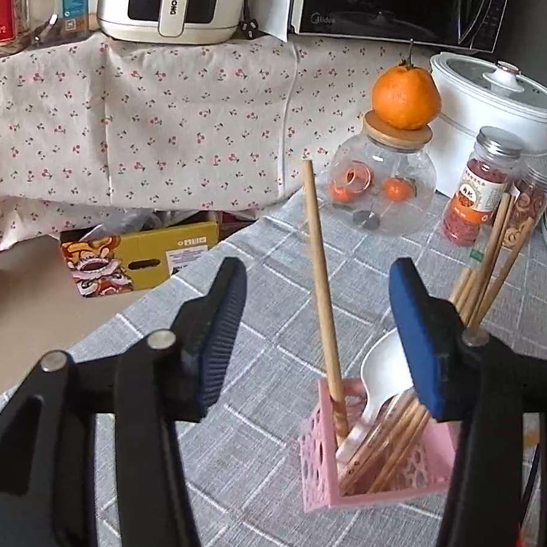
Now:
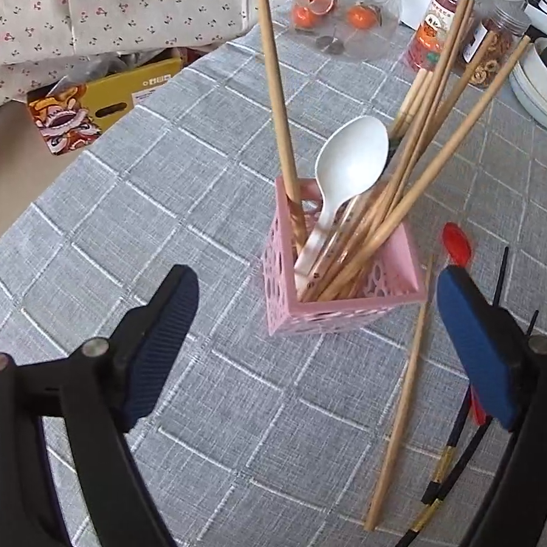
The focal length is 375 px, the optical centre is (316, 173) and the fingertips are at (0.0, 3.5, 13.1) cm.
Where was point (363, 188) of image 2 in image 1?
[406, 386]
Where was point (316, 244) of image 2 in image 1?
[358, 437]
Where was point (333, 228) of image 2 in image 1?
[376, 423]
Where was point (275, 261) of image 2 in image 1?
[315, 448]
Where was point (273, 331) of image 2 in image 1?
[309, 509]
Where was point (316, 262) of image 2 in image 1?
[357, 451]
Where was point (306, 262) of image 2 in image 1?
[347, 452]
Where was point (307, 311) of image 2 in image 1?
[348, 503]
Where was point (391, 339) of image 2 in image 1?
[428, 511]
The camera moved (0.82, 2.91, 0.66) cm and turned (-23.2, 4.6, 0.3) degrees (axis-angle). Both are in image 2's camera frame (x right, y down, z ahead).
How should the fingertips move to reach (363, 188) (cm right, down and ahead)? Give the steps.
In image 1: (406, 386)
Lens distortion: too large to triangulate
Depth by eye ~ 20.6 cm
Right of the camera = (x - centre x) * depth / focal length = (363 - 316) * 20.6 / 375 = 2.6 cm
Down from the camera = (y - centre y) * depth / focal length = (188 - 173) * 20.6 / 375 = 0.8 cm
From the fingertips = (right, down, depth) - fingertips = (2.6, 0.8, 20.6) - (0.0, 3.5, 13.1) = (2.6, -2.7, 7.5) cm
Is that point where the fingertips would close? no
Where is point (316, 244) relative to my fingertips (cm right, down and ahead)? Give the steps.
In image 1: (358, 437)
Lens distortion: too large to triangulate
Depth by eye ~ 21.3 cm
Right of the camera = (x - centre x) * depth / focal length = (316 - 316) * 21.3 / 375 = 0.0 cm
Down from the camera = (y - centre y) * depth / focal length = (244 - 173) * 21.3 / 375 = 4.0 cm
From the fingertips = (right, down, depth) - fingertips = (0.0, 4.0, 21.3) - (0.0, 3.5, 13.1) = (0.0, 0.5, 8.2) cm
Is that point where the fingertips would close? no
